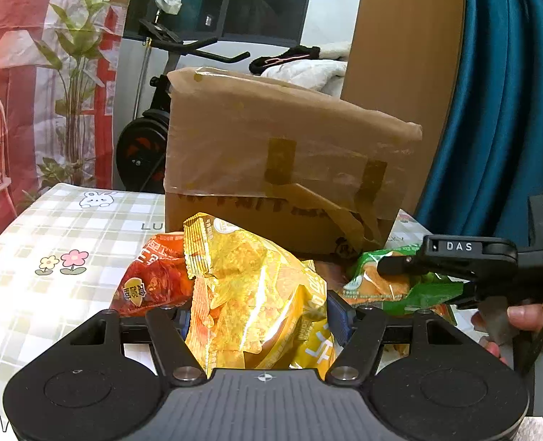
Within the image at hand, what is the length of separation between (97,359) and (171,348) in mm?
23

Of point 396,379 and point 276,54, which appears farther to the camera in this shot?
point 276,54

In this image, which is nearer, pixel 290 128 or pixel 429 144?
pixel 290 128

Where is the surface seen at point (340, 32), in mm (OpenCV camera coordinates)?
(342, -948, 1076)

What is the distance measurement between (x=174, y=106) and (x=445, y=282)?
32.9 cm

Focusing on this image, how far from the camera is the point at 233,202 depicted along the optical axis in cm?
30.3

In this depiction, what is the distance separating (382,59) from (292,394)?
799mm

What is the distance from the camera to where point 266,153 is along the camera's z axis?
0.919ft

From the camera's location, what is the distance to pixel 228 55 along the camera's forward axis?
1260mm

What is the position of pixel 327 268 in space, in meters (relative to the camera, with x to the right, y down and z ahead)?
(0.070, 0.059, 0.324)

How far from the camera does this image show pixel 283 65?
920mm

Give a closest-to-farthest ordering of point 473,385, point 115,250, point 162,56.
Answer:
point 473,385
point 115,250
point 162,56

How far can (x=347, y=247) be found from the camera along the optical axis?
1.155 ft

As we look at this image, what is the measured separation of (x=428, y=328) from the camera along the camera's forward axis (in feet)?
0.26

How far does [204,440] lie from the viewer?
0.04 m

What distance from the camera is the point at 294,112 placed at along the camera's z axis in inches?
10.27

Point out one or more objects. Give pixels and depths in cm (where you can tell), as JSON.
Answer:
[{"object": "red snack bag", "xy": [157, 279], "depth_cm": 21.0}, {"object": "tall taped cardboard box", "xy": [271, 160], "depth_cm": 28.4}, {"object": "teal curtain", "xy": [505, 114]}, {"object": "crinkled yellow snack bag", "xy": [250, 290]}, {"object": "green snack bag", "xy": [379, 286], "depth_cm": 23.3}, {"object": "checked tablecloth", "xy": [56, 239], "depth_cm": 31.3}]

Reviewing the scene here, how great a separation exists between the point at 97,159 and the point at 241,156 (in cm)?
97.8
